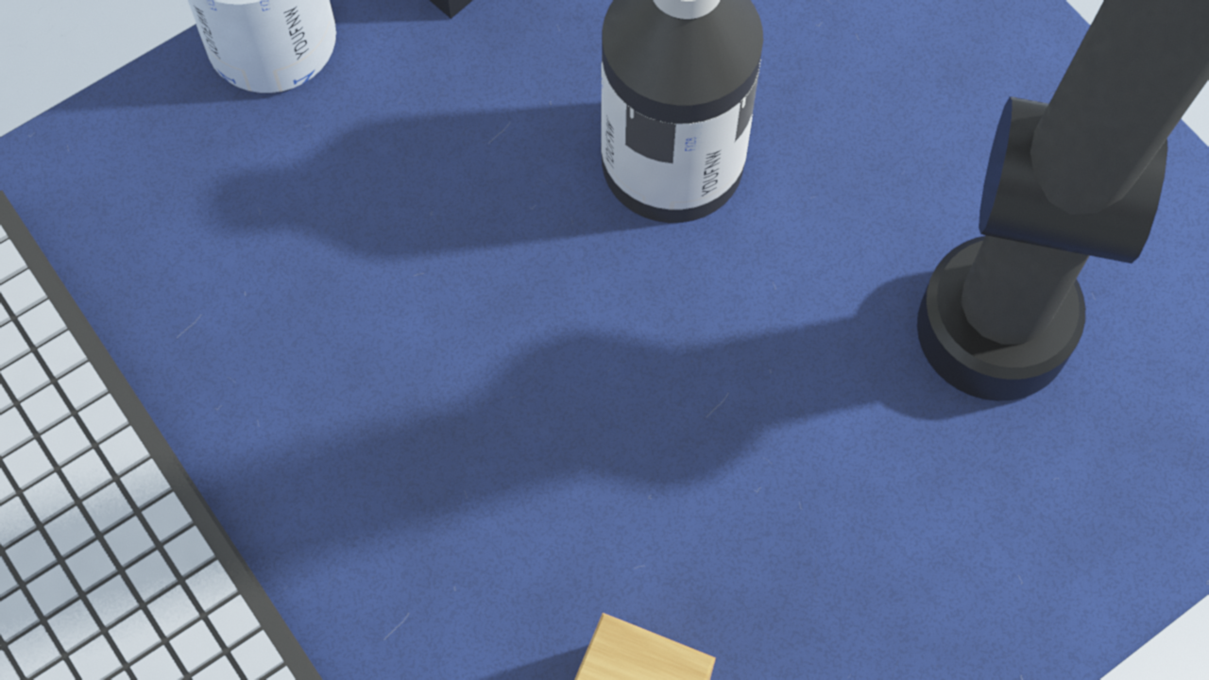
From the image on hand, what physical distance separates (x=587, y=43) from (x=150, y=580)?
33.9 centimetres

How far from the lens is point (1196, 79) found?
56.6cm

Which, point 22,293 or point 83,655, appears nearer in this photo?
point 83,655

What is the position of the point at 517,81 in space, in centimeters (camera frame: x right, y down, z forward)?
(-4.3, -12.8, 89.2)

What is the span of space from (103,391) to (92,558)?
0.257 ft

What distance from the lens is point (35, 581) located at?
2.542ft

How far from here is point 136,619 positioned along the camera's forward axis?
0.768m

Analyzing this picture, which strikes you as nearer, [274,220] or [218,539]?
[218,539]

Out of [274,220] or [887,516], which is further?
[274,220]

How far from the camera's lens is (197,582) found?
30.51 inches

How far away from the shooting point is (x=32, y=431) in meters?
0.805

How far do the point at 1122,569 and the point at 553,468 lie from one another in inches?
10.12

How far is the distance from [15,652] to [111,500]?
0.248 feet

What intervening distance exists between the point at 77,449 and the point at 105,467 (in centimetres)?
1.5

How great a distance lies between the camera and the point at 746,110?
79.5 centimetres

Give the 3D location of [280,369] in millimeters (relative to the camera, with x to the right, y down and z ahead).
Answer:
(-150, 14, 832)

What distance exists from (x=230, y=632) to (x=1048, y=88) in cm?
47.2

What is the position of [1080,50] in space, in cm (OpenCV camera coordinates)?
(16.0, -9.7, 60.4)

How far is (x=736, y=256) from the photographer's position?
33.67 inches

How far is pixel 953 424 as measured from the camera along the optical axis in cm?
82.2

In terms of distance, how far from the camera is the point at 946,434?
2.691ft
